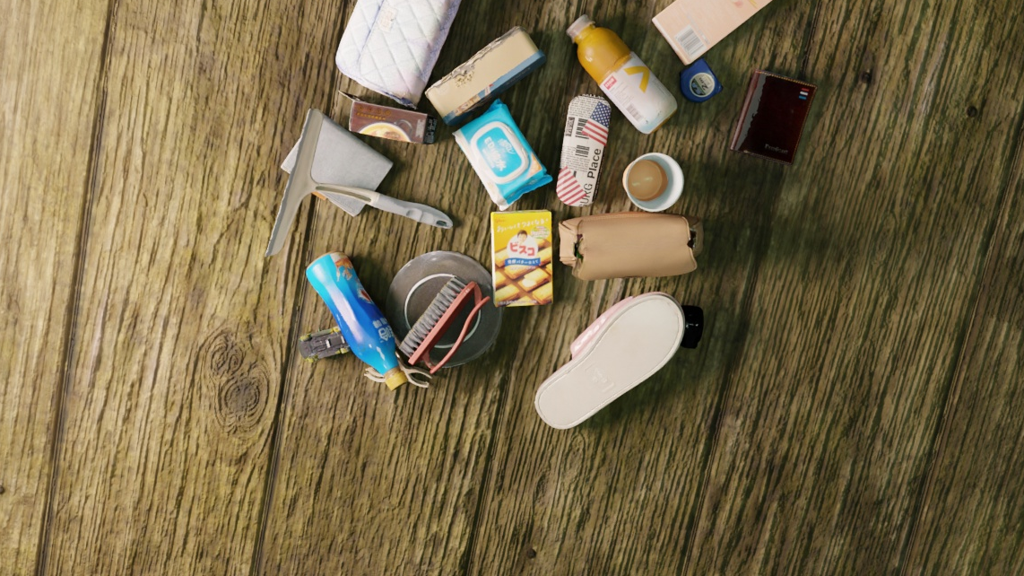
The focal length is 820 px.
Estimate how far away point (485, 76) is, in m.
1.129
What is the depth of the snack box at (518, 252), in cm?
121.3
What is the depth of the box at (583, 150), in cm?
119.9
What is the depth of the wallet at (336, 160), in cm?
120.2
